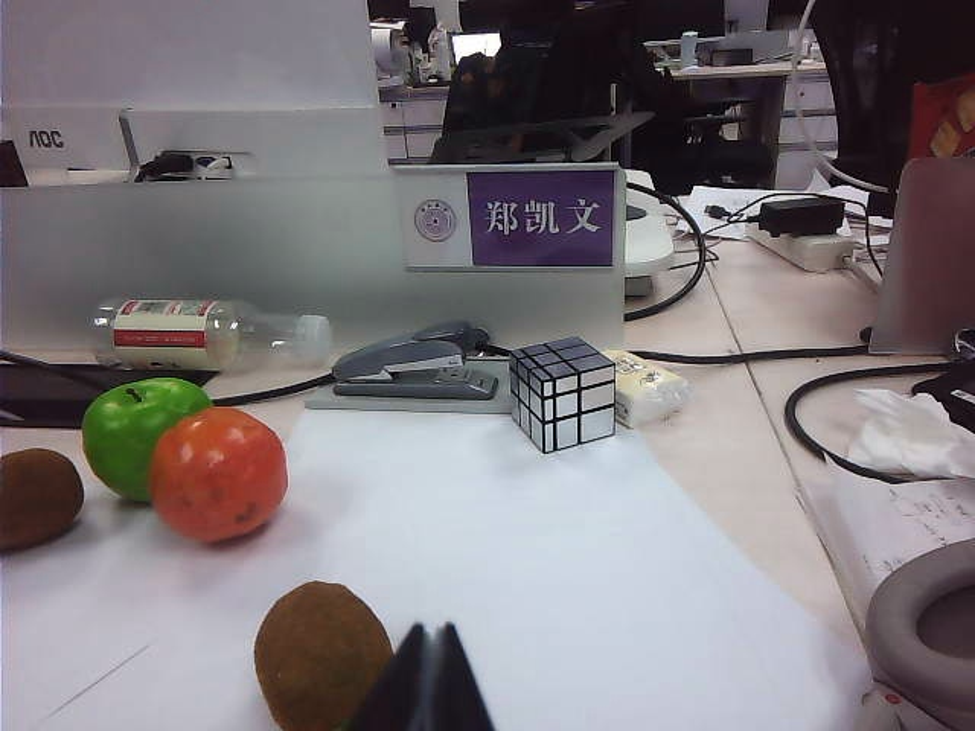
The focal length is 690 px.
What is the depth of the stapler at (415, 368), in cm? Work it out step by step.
True span ≈ 5.3 cm
Endpoints: (415, 332), (415, 398)
Apparent span = 398 - 332 = 66 px
Depth = focal length × true span / apparent span = 690 × 5.3 / 66 = 55.4 cm
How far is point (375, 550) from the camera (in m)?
0.40
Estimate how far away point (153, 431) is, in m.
0.44
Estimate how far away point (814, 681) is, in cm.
31.0
